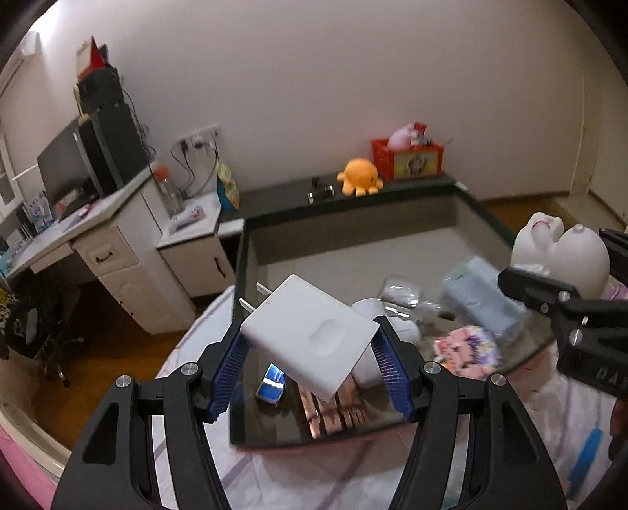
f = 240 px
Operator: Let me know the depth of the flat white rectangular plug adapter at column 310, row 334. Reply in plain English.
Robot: From the viewpoint of this photo, the flat white rectangular plug adapter at column 310, row 334 is 3.8 in away.
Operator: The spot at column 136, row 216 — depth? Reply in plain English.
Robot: From the lens, the spot at column 136, row 216 is about 31.1 in away.
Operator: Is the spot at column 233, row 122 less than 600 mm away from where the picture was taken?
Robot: no
